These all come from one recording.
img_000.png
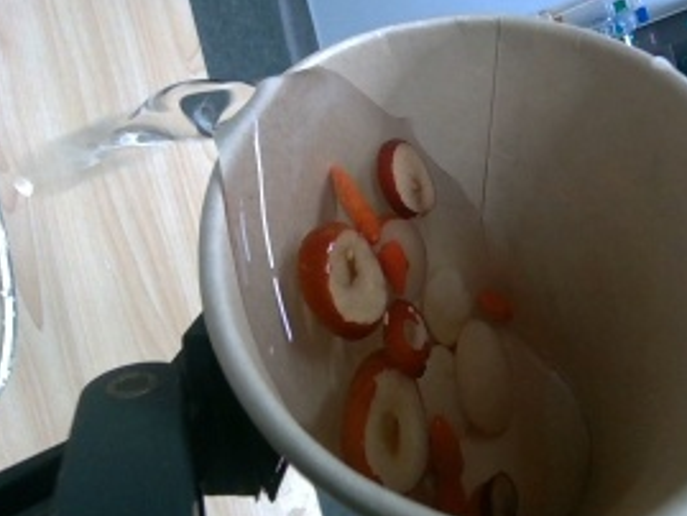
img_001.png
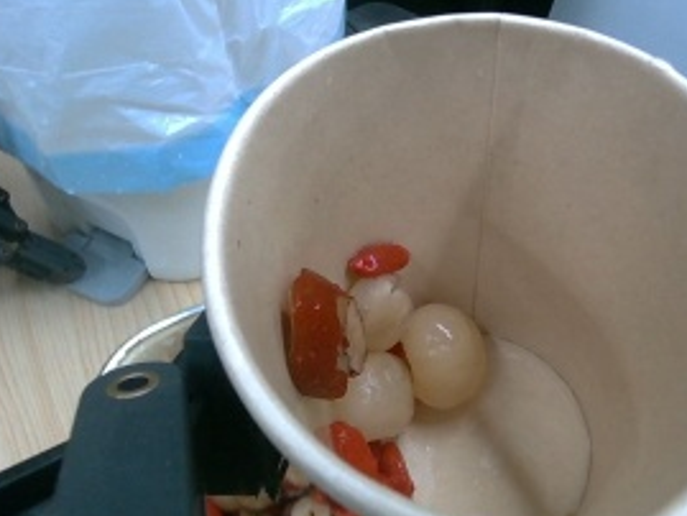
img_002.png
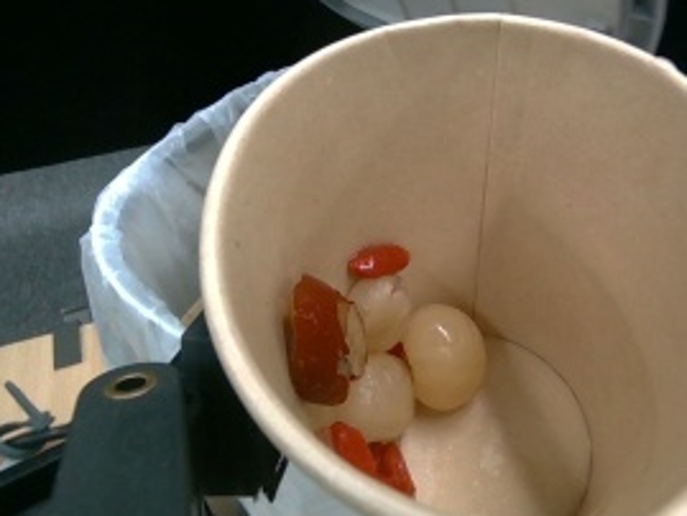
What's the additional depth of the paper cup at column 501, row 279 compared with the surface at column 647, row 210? Just about 2.6 inches.
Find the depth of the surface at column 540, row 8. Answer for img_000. Roughly 50.9 inches.
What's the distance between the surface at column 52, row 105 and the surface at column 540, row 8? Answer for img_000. Roughly 48.7 inches in a straight line.
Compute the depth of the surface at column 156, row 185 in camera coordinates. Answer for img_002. The depth is 10.4 inches.
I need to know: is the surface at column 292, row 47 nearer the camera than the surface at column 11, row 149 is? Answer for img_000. no
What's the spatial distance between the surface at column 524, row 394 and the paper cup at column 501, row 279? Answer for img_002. Estimated: 1.4 inches.
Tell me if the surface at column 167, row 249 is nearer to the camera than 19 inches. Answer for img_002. yes
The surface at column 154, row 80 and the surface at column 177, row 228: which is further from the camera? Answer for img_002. I'd go with the surface at column 154, row 80.
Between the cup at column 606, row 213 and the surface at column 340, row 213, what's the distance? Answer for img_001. I'd say 2.3 inches.
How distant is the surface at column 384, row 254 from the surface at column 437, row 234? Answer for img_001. Around 0.8 inches, point to point.
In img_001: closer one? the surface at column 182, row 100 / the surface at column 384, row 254 The surface at column 384, row 254.
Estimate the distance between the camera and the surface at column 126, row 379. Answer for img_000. It's roughly 2.9 inches from the lens.
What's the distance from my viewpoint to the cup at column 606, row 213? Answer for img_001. Depth: 4.4 inches.
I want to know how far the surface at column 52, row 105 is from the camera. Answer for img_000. 15.6 inches, roughly.
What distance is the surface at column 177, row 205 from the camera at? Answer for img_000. Approximately 18.0 inches.
